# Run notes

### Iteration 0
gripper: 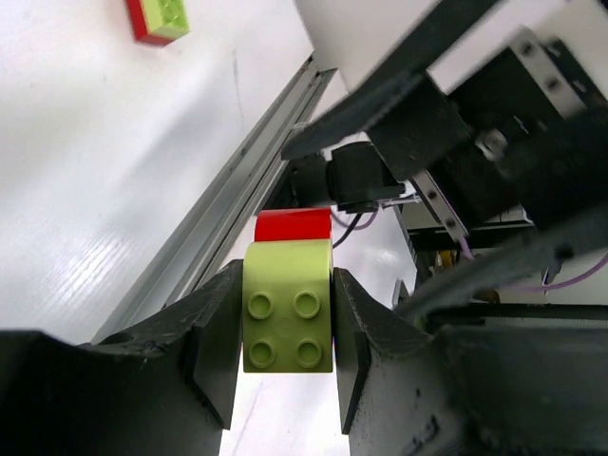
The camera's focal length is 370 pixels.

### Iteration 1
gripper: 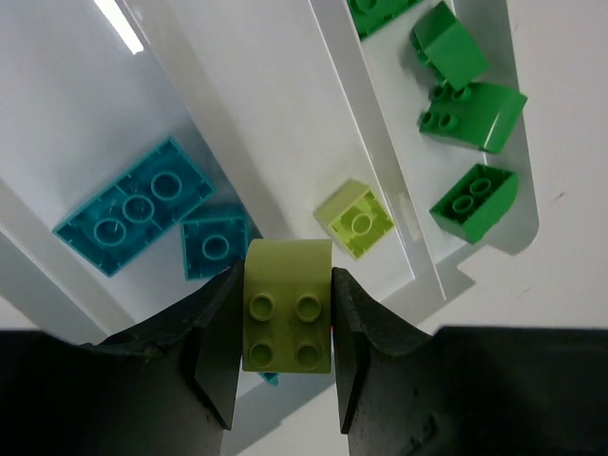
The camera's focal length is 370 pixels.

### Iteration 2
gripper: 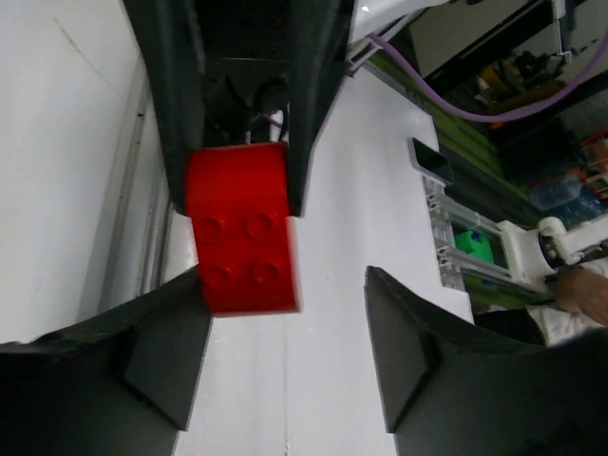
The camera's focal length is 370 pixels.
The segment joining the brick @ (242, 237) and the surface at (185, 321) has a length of 31 millimeters.
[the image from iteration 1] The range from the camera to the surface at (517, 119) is 192 millimeters.
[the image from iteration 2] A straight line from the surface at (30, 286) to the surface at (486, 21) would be 3585 millimeters long.
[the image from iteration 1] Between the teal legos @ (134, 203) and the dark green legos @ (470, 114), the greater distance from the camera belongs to the dark green legos.
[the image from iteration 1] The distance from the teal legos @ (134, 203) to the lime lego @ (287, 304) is 85 millimeters.
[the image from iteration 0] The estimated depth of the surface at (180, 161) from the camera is 373 millimeters.
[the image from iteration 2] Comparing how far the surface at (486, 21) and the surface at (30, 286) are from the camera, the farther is the surface at (486, 21).
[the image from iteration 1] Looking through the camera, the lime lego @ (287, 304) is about 131 millimeters away.
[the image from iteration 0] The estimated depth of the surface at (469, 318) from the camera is 4033 millimeters.
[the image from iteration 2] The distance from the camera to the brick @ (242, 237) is 118 millimeters.
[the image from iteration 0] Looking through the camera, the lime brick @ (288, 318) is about 133 millimeters away.
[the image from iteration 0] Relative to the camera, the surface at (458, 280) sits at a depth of 164 millimeters.
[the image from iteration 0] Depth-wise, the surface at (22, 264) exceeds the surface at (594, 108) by 91 millimeters.
